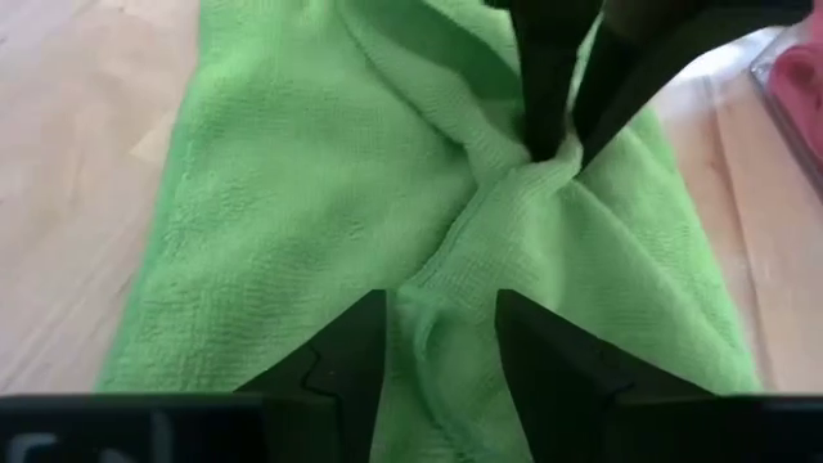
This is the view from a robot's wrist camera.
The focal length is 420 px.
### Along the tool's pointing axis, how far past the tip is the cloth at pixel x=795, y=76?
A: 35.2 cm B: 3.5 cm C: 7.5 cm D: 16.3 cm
D

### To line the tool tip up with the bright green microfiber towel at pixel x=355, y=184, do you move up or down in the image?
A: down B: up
B

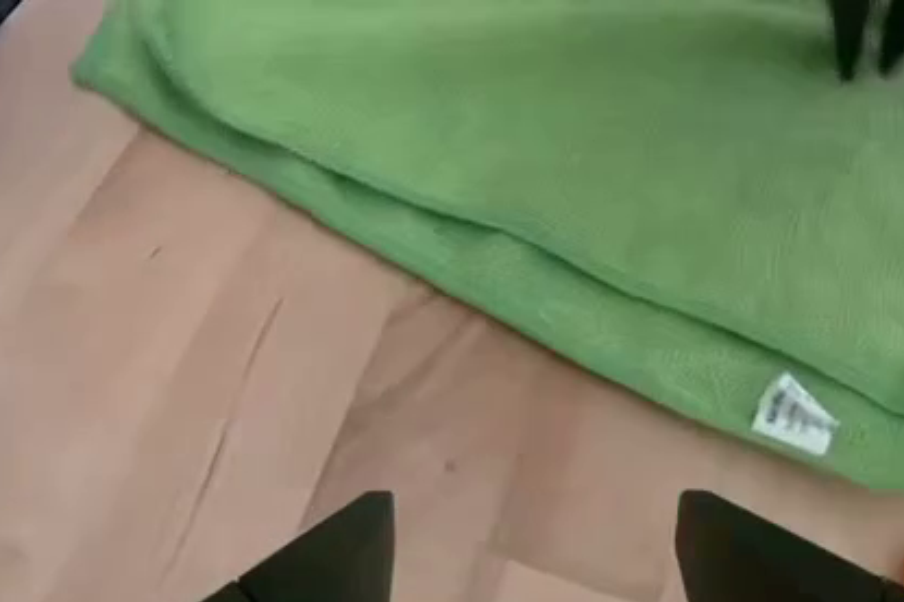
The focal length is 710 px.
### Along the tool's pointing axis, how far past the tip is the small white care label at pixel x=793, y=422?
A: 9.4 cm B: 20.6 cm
A

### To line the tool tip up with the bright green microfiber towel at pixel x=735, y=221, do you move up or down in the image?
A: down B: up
B

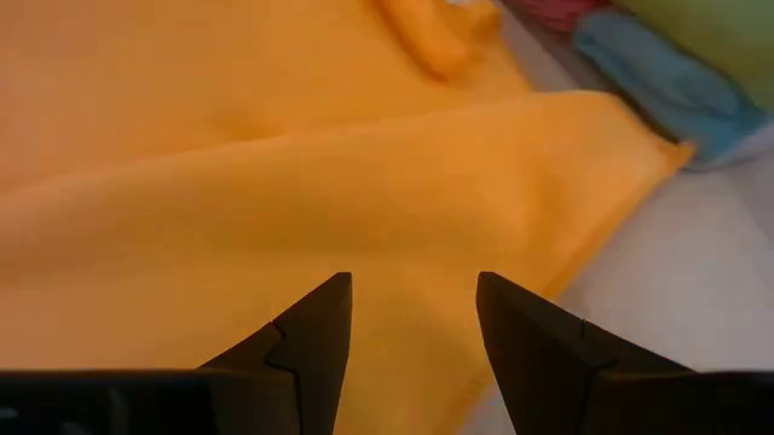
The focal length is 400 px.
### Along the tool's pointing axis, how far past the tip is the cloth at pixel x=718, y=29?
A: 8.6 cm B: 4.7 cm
A

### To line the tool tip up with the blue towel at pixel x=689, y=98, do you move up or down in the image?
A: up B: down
A

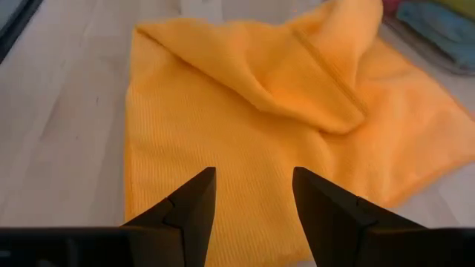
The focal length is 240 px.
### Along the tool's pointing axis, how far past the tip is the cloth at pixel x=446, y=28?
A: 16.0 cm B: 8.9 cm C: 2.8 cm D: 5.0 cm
A

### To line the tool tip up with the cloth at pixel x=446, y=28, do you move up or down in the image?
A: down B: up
B

